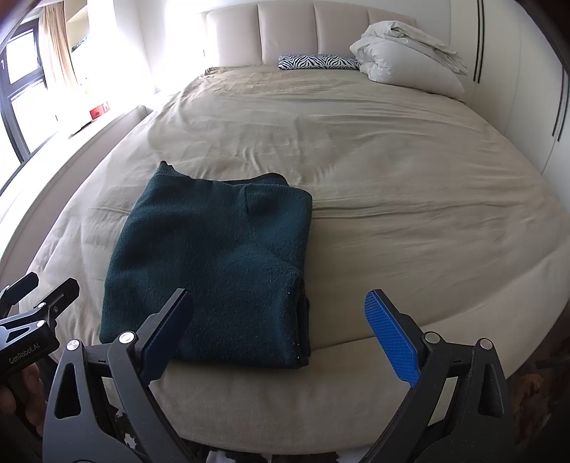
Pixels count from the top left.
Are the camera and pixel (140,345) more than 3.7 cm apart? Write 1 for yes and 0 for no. 1
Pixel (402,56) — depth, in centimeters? Approximately 87.8 cm.
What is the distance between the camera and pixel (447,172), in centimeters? Approximately 40.4 cm.
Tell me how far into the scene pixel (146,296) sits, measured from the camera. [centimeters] Approximately 17.6 cm.
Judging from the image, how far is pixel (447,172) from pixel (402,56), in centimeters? Approximately 106.9 cm.
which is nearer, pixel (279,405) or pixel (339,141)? Pixel (279,405).
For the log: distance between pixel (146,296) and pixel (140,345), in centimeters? Approximately 13.9 cm.
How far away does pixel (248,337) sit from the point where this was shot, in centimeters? Approximately 17.1 cm.
